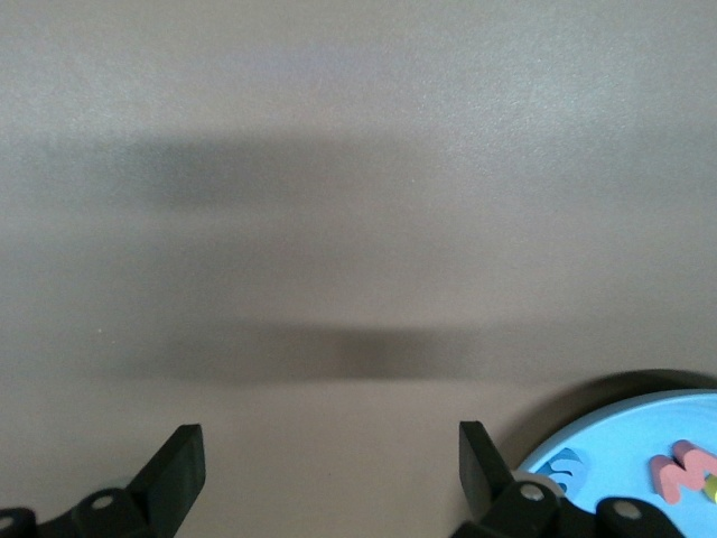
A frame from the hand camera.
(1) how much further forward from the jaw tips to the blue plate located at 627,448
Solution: About 0.056 meters.
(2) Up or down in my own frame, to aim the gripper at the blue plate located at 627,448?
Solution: Shift down.
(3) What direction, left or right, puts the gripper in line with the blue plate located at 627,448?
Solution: Should be right.
